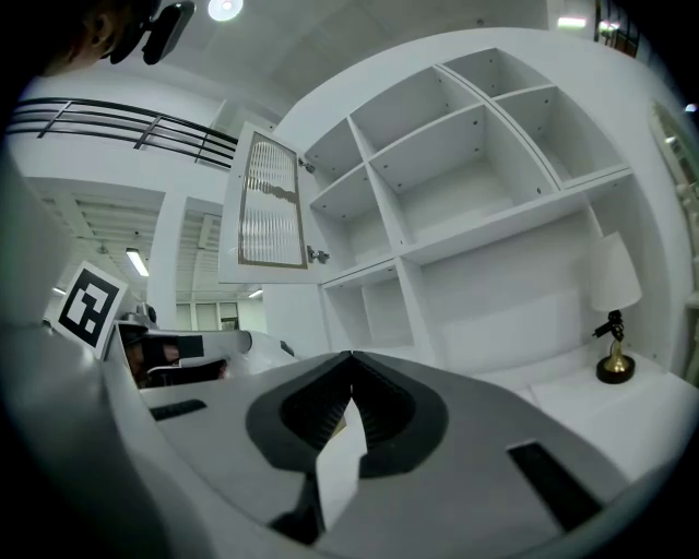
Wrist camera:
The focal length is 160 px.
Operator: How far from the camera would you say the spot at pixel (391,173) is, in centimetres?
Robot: 51.2cm
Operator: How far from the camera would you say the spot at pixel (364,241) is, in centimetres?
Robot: 74.5cm
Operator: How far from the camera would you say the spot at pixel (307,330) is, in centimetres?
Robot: 110.8cm
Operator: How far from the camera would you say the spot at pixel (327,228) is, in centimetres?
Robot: 66.8cm
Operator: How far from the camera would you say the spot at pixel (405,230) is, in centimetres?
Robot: 53.4cm
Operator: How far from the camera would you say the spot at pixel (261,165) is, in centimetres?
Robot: 47.2cm
